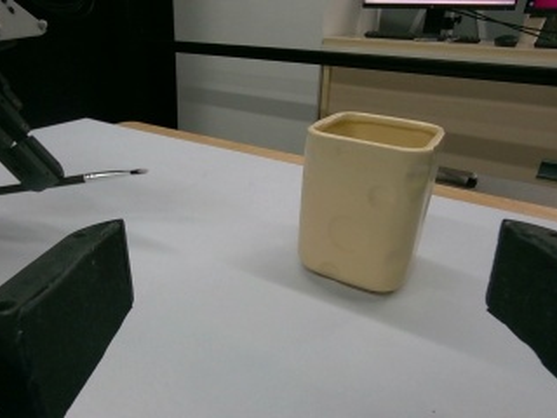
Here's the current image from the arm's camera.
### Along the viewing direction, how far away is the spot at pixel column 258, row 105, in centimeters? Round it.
169 centimeters

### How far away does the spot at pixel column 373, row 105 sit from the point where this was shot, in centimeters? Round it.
146 centimeters

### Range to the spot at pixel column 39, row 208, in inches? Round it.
14 inches

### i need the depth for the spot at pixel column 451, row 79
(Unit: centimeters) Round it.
128 centimeters

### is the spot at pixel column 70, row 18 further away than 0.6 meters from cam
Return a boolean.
True

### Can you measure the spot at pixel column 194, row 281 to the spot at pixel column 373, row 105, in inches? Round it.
53 inches

